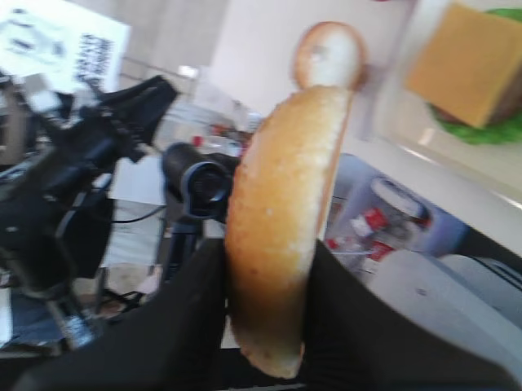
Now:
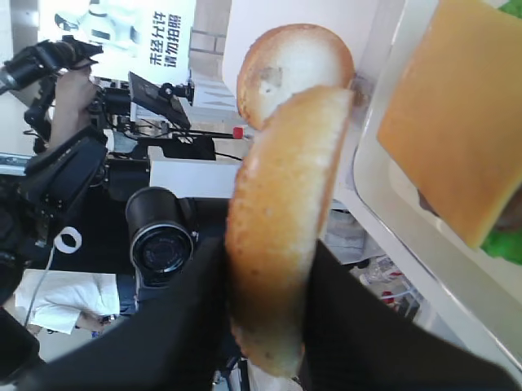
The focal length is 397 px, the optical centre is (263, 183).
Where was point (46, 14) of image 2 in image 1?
out of view
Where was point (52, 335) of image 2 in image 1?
out of view
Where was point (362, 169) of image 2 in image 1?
[376, 117]
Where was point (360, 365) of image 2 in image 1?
on the gripper
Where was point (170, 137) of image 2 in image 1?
hidden
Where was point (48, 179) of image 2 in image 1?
[135, 109]
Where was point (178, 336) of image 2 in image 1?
on the gripper
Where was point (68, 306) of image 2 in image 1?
out of view
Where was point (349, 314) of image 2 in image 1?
on the gripper
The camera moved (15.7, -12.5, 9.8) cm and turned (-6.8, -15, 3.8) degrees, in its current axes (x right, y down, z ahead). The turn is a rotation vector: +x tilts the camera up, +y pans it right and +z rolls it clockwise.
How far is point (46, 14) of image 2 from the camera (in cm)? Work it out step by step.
In image 1: out of view, so can't triangulate
Depth by eye: about 237.5 cm
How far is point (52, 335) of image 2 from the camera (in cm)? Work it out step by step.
In image 1: out of view, so can't triangulate
Depth by eye: about 269.3 cm
